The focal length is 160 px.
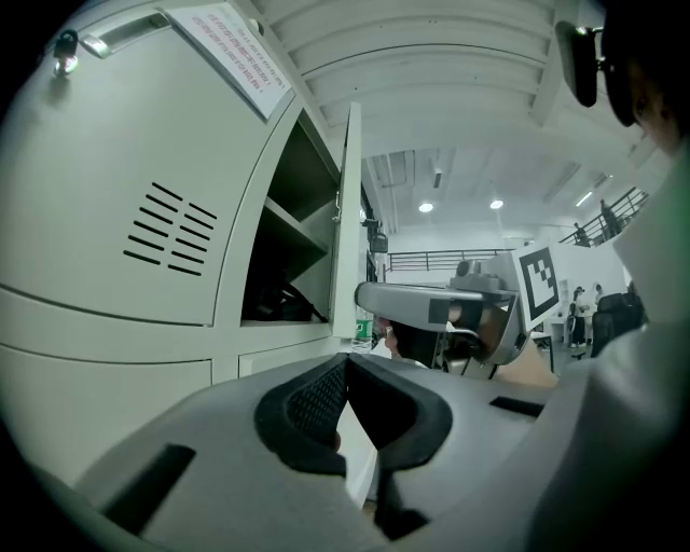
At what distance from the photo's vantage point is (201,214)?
11.3 cm

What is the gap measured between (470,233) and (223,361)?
684.7 cm

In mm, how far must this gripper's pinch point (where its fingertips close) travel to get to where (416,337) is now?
84

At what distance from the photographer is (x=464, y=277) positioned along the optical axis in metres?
0.15

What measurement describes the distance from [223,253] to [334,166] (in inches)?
16.09

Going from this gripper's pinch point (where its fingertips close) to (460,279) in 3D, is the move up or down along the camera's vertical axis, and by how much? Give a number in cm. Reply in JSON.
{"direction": "up", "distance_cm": 4.5}

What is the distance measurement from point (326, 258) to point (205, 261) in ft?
1.19

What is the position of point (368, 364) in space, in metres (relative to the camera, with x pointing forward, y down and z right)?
(0.092, 0.057, 0.013)

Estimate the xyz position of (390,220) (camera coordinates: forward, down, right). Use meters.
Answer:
(5.735, -1.895, 1.640)

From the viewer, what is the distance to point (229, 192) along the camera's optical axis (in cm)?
13.8

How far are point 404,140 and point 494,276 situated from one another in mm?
1336

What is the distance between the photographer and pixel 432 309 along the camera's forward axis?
10.8 centimetres

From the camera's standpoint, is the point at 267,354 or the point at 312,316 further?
the point at 312,316

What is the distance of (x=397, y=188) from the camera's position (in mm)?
4423

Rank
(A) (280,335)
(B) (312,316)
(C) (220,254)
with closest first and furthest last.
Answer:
(C) (220,254) → (A) (280,335) → (B) (312,316)

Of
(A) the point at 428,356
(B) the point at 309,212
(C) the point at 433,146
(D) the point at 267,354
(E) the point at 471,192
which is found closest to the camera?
(A) the point at 428,356

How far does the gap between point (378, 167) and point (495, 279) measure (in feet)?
15.00

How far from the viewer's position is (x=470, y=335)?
11.7cm

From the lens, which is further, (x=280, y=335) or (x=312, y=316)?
(x=312, y=316)

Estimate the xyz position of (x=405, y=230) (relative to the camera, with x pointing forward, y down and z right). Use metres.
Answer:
(5.945, -1.603, 2.289)

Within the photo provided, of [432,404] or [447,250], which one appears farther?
[447,250]

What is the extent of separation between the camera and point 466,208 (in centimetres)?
459.5

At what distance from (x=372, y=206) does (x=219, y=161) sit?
206.06 inches

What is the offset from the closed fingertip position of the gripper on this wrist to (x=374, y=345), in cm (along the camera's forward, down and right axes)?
(47.4, 22.7, 10.0)

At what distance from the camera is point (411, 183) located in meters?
4.21

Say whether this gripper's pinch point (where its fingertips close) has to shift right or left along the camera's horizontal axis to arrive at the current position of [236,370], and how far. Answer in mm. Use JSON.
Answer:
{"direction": "left", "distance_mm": 122}

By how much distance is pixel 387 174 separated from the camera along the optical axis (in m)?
3.89
